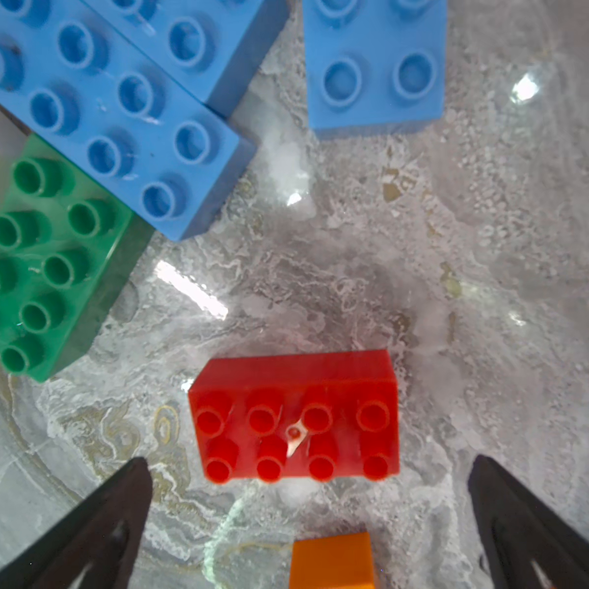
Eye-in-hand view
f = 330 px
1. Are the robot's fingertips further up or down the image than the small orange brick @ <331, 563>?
up
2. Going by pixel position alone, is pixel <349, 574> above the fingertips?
no
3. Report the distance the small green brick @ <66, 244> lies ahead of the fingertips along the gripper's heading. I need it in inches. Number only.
1.0
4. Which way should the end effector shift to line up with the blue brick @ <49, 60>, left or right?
left
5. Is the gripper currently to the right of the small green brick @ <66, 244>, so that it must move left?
yes
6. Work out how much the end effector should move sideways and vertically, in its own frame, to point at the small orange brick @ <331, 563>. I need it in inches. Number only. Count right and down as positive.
[0.3, 2.2]
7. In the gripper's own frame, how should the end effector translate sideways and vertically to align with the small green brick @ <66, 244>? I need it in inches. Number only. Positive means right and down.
[-2.7, -2.2]
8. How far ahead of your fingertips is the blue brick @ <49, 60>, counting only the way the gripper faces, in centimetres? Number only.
3.1
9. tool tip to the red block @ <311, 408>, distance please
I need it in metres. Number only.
0.018
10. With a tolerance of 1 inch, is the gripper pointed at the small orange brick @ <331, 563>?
no
